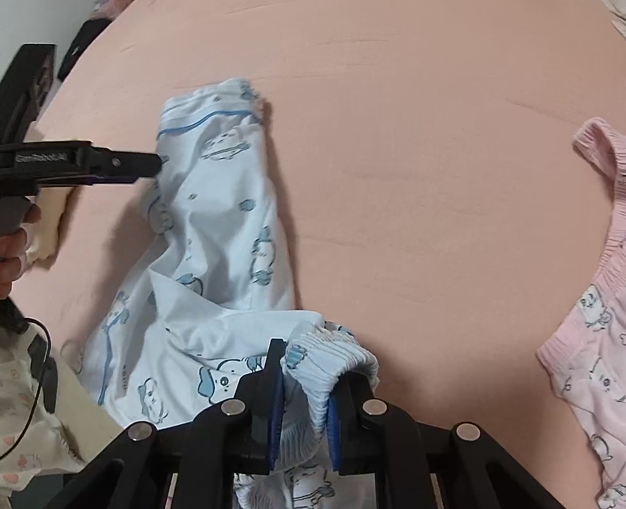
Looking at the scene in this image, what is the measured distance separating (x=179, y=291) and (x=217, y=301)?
0.03 meters

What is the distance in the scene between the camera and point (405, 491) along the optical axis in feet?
0.16

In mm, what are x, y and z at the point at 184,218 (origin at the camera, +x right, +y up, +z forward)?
(-90, 26, 201)

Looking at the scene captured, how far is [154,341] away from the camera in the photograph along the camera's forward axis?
0.18 metres

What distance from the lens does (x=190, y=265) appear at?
0.628 feet

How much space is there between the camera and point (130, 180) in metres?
0.19

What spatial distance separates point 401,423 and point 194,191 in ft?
0.64

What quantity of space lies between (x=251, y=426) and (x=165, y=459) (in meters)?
0.03

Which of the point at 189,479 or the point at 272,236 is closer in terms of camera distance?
the point at 189,479

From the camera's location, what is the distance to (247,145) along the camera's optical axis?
216mm

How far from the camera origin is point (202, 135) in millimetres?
220

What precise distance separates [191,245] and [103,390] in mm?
137

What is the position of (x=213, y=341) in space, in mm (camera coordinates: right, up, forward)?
(-56, -49, 162)

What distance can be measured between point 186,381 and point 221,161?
0.15 m

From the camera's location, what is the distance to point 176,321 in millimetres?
169

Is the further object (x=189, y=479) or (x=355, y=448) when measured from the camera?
(x=355, y=448)

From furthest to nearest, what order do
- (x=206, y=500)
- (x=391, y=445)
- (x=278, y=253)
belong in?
(x=278, y=253), (x=391, y=445), (x=206, y=500)

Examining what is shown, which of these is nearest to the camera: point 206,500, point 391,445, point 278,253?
point 206,500

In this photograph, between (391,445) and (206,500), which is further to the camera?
(391,445)

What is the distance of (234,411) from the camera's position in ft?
0.25

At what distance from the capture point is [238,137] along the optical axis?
8.63 inches

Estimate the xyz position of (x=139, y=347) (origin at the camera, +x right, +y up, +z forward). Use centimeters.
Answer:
(-12.3, -6.5, 18.6)

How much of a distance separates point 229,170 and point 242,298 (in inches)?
3.61
